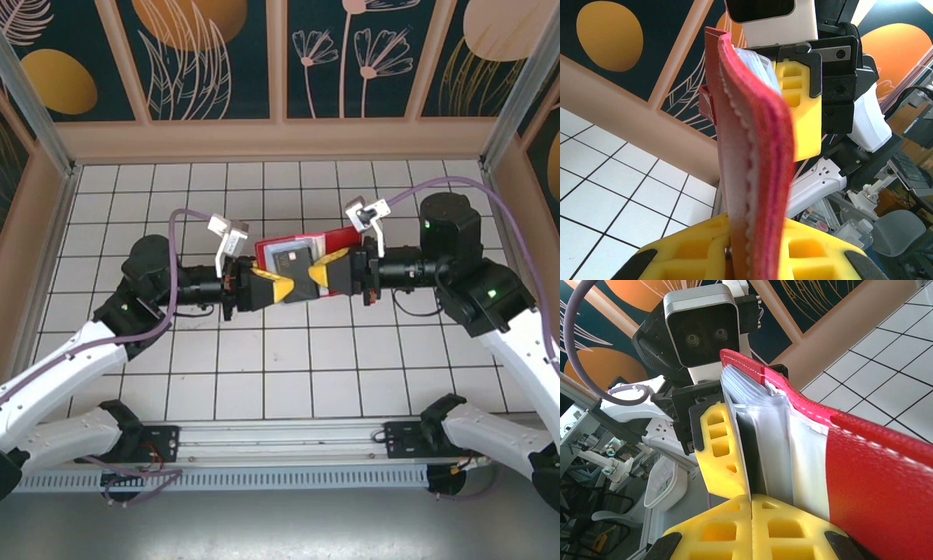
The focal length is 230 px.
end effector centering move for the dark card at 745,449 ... 0 inches to the left, 1 inch up
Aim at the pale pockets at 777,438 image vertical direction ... up
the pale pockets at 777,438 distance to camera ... 3 inches
